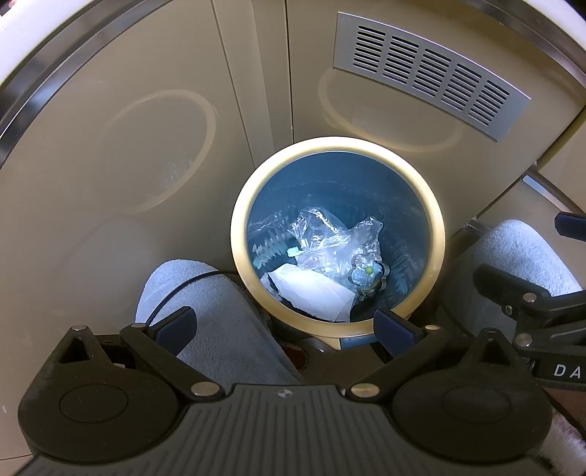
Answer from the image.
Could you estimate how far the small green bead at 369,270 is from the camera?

489 mm.

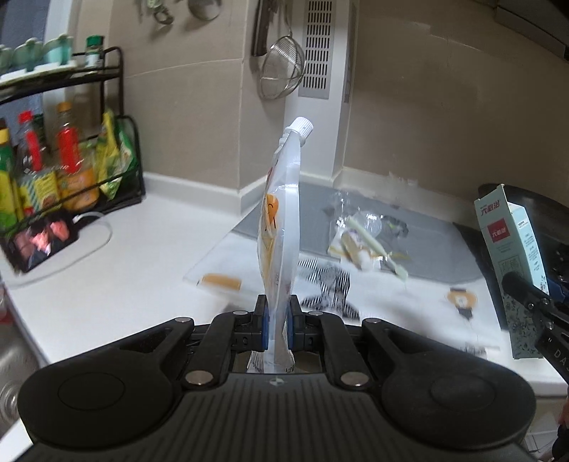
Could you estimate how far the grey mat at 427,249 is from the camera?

503 mm.

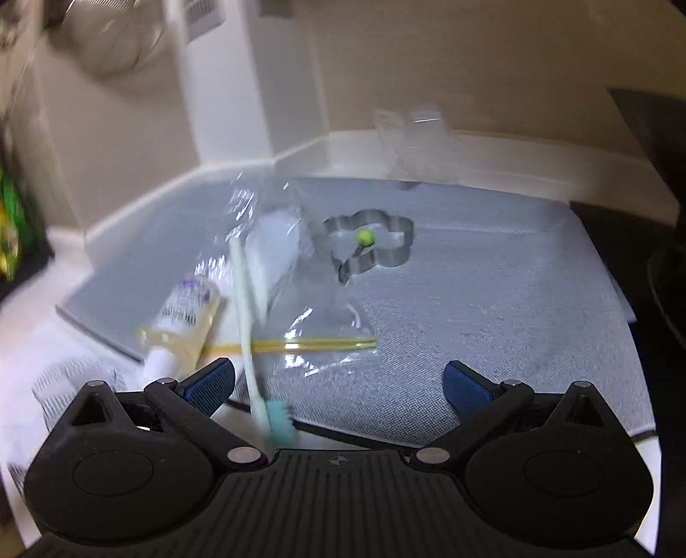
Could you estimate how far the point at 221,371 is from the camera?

112 mm.

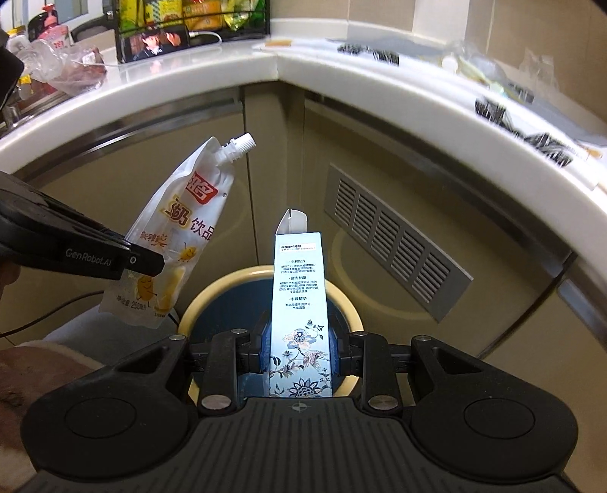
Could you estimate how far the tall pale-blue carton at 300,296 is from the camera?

132 mm.

